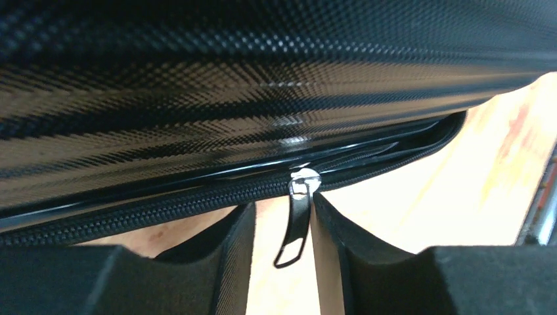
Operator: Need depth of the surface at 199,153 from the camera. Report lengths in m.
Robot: I'd estimate 0.089 m.
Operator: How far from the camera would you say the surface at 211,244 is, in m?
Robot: 0.077 m, roughly.
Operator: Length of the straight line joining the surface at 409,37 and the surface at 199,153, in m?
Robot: Straight line: 0.066 m.
